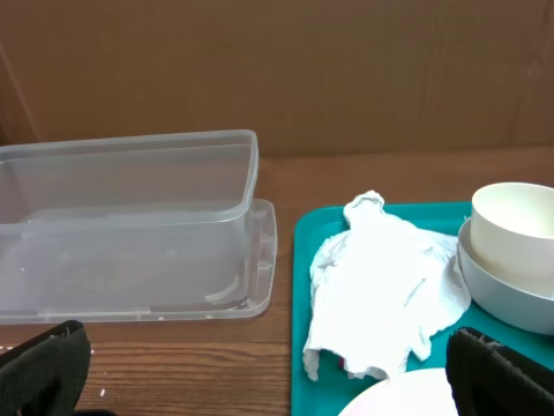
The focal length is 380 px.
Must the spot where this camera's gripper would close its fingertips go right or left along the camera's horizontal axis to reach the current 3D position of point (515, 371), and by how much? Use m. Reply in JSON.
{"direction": "right", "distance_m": 0.048}

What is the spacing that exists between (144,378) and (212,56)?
438 mm

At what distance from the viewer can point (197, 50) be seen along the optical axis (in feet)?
1.772

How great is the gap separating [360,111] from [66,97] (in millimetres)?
470

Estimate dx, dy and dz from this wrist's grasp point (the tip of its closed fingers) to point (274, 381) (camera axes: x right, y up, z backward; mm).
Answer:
(0, -92, -176)

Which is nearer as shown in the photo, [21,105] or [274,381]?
[274,381]

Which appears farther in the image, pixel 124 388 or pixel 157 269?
pixel 157 269

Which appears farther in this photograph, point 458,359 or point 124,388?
point 124,388

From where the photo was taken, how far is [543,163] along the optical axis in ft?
1.743

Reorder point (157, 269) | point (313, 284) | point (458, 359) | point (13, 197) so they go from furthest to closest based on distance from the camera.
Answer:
1. point (13, 197)
2. point (313, 284)
3. point (157, 269)
4. point (458, 359)

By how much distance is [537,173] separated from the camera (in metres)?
0.506

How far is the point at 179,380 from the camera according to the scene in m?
0.275

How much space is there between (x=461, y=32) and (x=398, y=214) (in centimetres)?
27.9

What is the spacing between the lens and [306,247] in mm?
394

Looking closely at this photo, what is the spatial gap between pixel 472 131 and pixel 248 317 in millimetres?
467

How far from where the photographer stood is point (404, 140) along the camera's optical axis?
0.594m

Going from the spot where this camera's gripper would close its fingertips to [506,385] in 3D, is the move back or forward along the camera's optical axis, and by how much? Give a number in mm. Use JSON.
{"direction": "back", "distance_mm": 22}

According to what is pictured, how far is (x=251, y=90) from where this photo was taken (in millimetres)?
566

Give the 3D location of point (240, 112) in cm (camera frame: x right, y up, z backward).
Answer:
(-5.7, 14.9, -58.6)

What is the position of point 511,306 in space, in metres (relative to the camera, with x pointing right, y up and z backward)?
(0.173, -0.073, -0.277)

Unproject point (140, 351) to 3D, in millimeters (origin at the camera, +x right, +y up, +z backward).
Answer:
(-111, -116, -299)

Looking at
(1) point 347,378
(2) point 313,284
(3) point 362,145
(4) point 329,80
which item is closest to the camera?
(1) point 347,378

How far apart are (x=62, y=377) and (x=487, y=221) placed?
0.895 feet

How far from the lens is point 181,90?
0.575 m

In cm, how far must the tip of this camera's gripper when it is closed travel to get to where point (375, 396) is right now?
16.9

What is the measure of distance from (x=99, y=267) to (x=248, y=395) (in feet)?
0.516

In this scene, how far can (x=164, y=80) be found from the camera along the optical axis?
56.9cm
